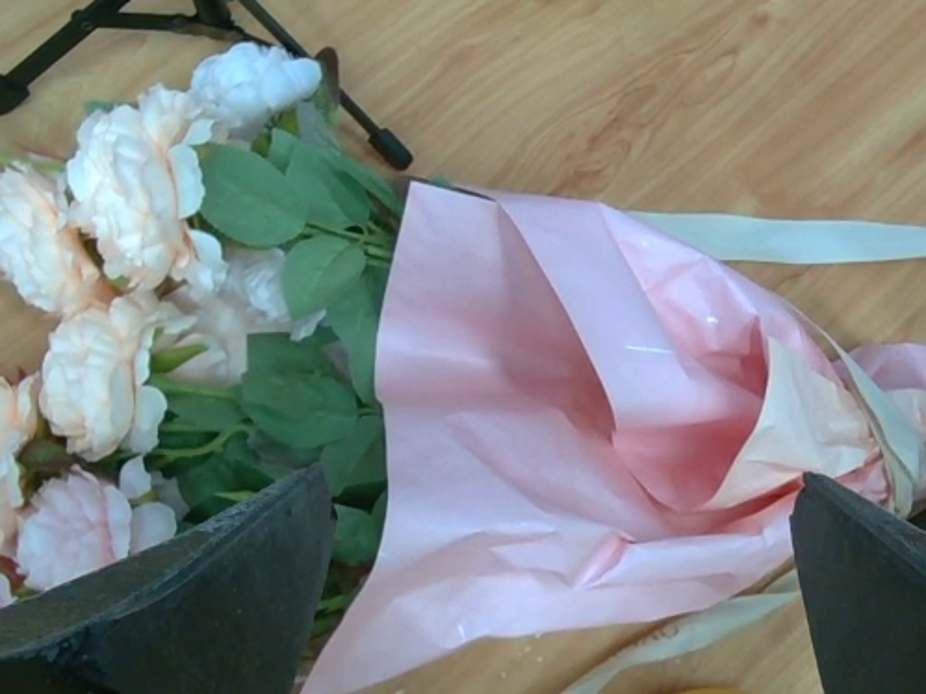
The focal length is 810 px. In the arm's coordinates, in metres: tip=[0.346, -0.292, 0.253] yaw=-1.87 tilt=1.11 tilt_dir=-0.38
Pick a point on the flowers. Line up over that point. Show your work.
Flowers: pixel (102, 312)
Where the gripper would land: (501, 522)
Error right in the image ≈ -0.157 m
Error up in the image ≈ 0.081 m
Image right, in the arm's axes = (cos(yaw), sin(yaw)) = (cos(-1.87), sin(-1.87)) = (-0.295, -0.956)
Image up, in the arm's axes = (-sin(yaw), cos(yaw)) = (0.956, -0.295)
Move = error right × image right + error up × image up = -0.157 × (-0.295, -0.956) + 0.081 × (0.956, -0.295) = (0.124, 0.126) m
New position = tip + move = (0.346, -0.292) + (0.124, 0.126) = (0.470, -0.166) m
Length of the move = √(0.124² + 0.126²) = 0.177 m
Already lined up (within 0.02 m)? 0.177 ≥ 0.02, so no
